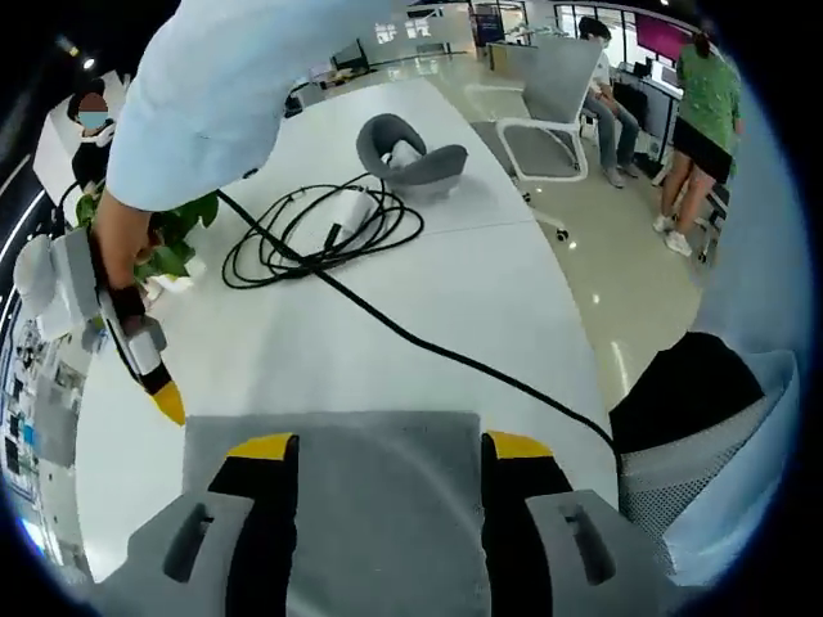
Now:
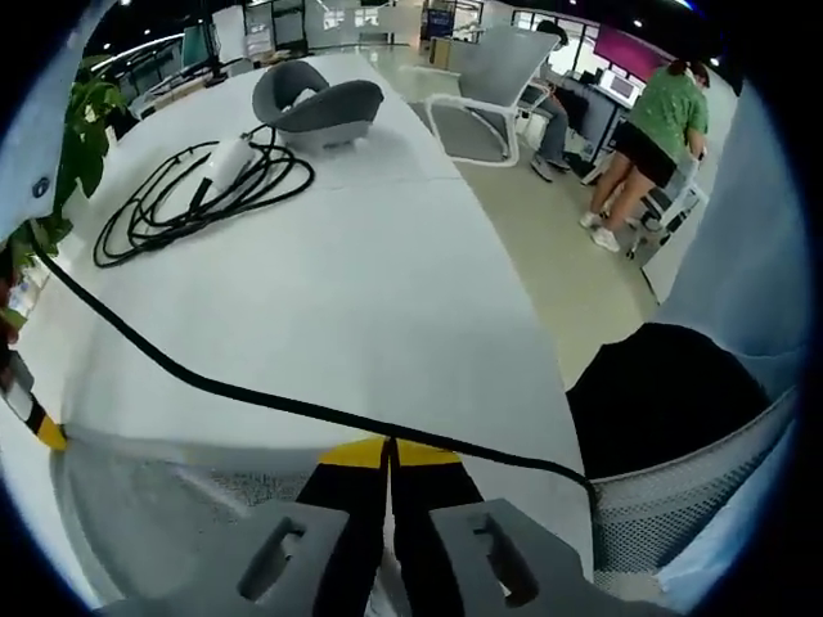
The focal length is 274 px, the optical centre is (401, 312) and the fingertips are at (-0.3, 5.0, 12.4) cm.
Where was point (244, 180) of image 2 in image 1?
[368, 225]
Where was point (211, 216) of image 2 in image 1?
[345, 255]
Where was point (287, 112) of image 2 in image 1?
[392, 165]
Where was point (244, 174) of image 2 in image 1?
[367, 220]
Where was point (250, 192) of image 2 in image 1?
[375, 236]
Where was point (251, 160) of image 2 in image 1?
[370, 208]
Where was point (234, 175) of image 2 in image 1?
[359, 221]
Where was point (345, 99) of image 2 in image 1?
[443, 161]
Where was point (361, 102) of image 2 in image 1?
[454, 161]
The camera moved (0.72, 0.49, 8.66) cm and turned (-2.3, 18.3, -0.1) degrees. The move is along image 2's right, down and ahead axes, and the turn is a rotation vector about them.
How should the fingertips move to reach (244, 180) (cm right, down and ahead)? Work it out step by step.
Same point in image 1: (368, 225)
Lens distortion: too large to triangulate
Depth by eye ~ 20.6 cm
Right of the camera ~ -14.8 cm
Down from the camera ~ -12.6 cm
Offset = (right, down, depth) - fingertips = (-14.8, -12.6, 20.6) - (-0.3, 5.0, 12.4) = (-14.5, -17.6, 8.2) cm
Would the fingertips close on that exact spot? no
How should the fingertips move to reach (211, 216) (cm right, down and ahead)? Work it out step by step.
Same point in image 1: (345, 255)
Lens distortion: too large to triangulate
Depth by eye ~ 18.3 cm
Right of the camera ~ -16.4 cm
Down from the camera ~ -8.3 cm
Offset = (right, down, depth) - fingertips = (-16.4, -8.3, 18.3) - (-0.3, 5.0, 12.4) = (-16.1, -13.3, 5.9) cm
Would the fingertips close on that exact spot? no
